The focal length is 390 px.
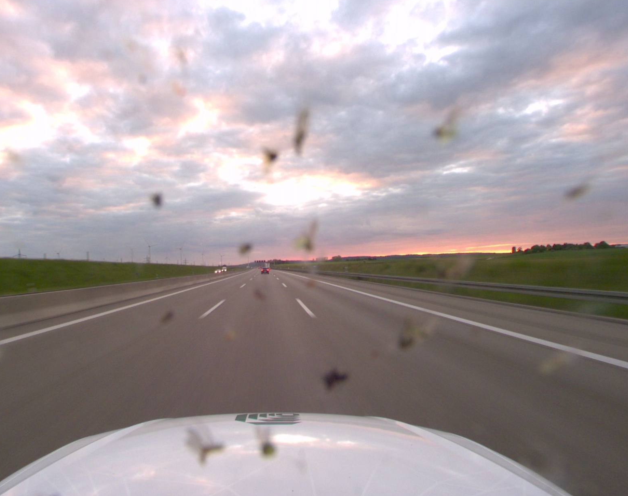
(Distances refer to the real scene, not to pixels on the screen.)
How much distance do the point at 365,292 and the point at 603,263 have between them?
401 inches

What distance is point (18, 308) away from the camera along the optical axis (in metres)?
9.90

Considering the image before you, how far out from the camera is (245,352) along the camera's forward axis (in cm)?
677

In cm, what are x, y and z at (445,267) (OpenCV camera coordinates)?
(868, 137, 2818)

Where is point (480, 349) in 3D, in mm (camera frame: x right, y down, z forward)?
(2854, 1772, 7284)

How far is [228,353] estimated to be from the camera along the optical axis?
6.69 m

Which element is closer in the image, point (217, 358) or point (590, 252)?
point (217, 358)

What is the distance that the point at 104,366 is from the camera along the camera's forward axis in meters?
5.66

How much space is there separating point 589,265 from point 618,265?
974mm

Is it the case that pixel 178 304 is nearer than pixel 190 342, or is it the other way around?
pixel 190 342

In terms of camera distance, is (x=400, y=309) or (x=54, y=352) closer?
(x=54, y=352)

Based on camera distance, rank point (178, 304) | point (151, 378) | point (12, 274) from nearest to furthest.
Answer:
1. point (151, 378)
2. point (178, 304)
3. point (12, 274)

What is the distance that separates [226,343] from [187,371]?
2073 mm

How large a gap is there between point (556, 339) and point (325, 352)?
465 cm

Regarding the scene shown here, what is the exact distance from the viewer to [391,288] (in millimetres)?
24457

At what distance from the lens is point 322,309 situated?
1373 centimetres

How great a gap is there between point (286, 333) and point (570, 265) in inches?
528

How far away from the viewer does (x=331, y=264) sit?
260 ft

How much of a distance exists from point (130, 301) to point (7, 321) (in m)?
7.88

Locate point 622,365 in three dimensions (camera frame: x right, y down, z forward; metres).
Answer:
(4.33, 1.68, 6.19)

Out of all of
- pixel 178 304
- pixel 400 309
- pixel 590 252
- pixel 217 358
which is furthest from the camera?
pixel 590 252

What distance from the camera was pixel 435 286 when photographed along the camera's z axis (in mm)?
22704

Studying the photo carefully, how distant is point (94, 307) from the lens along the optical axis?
47.1ft
